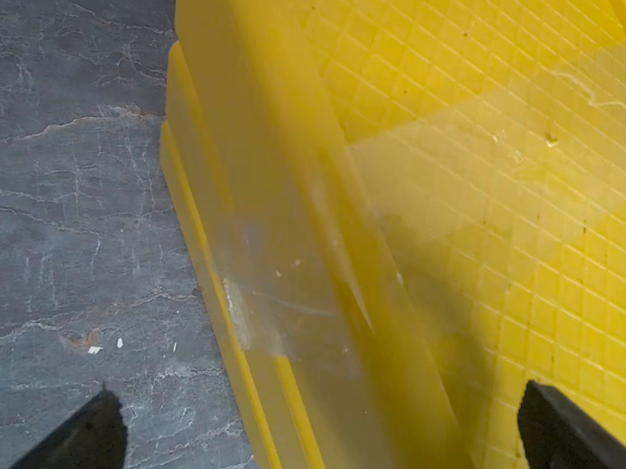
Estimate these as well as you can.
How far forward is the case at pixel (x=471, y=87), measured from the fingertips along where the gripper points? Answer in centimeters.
Looks like 6.7 cm.
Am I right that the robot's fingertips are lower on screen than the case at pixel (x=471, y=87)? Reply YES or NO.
YES.
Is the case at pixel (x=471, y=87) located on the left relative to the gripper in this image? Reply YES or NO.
NO
